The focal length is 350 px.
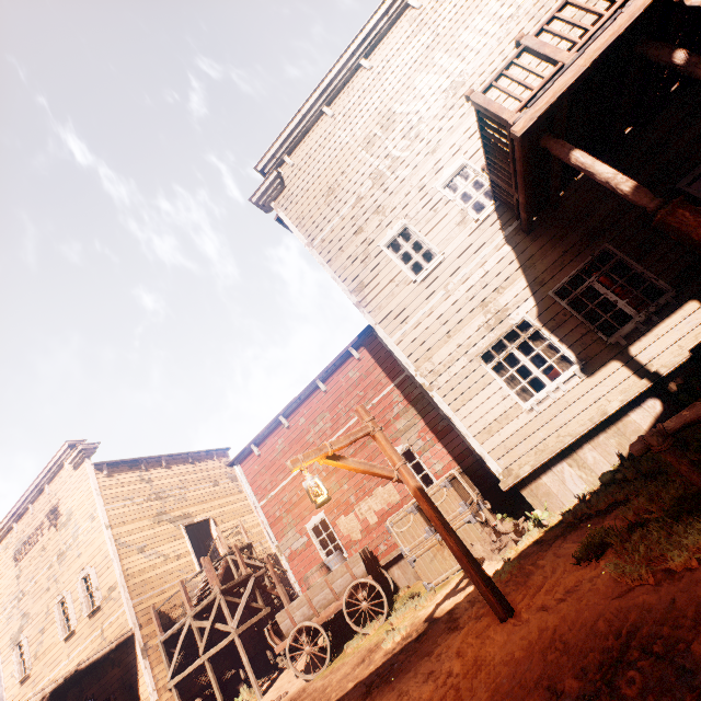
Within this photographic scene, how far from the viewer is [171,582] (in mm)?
14930

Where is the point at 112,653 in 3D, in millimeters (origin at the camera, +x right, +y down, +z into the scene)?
(-9011, 11456, 13258)

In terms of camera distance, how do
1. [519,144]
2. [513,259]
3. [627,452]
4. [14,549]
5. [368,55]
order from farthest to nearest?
1. [14,549]
2. [368,55]
3. [513,259]
4. [627,452]
5. [519,144]

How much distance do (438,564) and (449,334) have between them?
548 cm

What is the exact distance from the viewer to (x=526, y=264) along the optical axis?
25.4 feet

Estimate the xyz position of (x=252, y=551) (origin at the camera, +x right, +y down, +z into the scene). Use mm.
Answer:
(-4645, 9524, 16609)

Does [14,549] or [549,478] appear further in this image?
[14,549]

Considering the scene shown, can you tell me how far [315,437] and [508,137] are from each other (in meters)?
10.5

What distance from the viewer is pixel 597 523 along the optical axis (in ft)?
17.2

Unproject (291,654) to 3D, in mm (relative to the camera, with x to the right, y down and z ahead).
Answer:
(-1482, 7690, 8867)

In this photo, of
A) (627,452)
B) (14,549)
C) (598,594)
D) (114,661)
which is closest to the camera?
(598,594)

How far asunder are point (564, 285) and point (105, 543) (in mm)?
18675

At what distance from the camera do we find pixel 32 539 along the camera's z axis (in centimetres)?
1709

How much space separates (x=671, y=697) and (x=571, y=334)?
6.11 m

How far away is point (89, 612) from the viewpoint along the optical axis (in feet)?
45.9

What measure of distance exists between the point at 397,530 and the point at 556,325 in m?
6.16

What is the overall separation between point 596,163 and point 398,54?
8.27 m

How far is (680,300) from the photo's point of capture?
6.41 m

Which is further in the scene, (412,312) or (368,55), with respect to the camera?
(368,55)

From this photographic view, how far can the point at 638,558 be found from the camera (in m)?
3.46

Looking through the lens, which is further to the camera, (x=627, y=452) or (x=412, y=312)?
(x=412, y=312)

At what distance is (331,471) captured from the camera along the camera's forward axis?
40.7 ft

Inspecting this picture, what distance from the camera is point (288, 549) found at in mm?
12695
